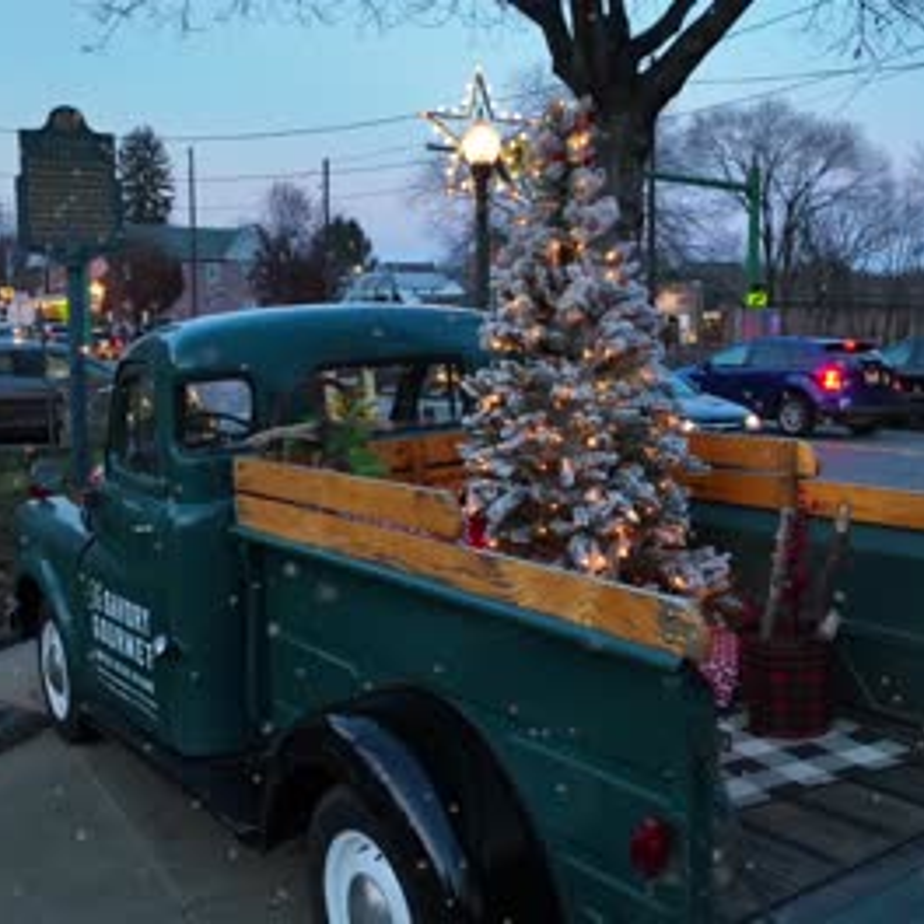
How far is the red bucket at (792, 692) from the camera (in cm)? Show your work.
Endpoints: (786, 636), (786, 738)
Physical size ~ 32.4 cm
Size in pixels = 738 - 636 = 102 px
Focal length ~ 1270 px
Distance from the camera = focal length * physical size / size in pixels = 1270 * 32.4 / 102 = 403.4 cm
